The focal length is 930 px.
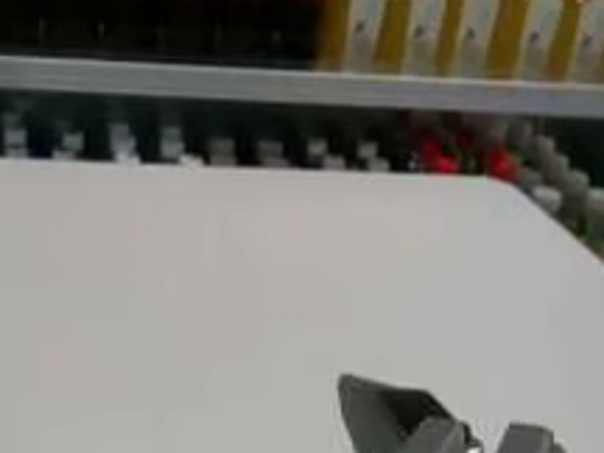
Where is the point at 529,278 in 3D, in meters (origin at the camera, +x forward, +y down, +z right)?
(0.575, 0.030, 0.130)

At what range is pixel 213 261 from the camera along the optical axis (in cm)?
53.4

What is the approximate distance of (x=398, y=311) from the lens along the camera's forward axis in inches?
20.26

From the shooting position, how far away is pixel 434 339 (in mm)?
494

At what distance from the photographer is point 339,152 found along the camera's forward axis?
1364 millimetres

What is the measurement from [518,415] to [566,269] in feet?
0.564

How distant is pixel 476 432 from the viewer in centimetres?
42.9

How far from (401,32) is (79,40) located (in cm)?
39.3

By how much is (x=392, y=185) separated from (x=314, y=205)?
0.074m

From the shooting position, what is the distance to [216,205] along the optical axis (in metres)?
0.602

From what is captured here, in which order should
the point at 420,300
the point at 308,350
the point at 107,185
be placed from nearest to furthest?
the point at 308,350 → the point at 420,300 → the point at 107,185

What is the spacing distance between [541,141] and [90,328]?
1.137 meters

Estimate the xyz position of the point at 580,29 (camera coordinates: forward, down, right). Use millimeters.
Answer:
(1214, -244, 335)

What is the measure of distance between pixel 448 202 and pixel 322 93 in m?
0.524

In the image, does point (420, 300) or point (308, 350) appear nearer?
point (308, 350)

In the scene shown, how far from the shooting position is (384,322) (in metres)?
0.503

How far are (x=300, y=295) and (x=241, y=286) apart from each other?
0.032 meters

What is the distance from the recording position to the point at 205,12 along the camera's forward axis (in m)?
1.111

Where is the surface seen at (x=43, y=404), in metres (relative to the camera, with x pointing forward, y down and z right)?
(0.391, 0.077, -0.112)

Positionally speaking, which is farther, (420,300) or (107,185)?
(107,185)

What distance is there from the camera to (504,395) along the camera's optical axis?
45.8cm

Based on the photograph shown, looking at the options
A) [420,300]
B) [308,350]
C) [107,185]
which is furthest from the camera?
[107,185]
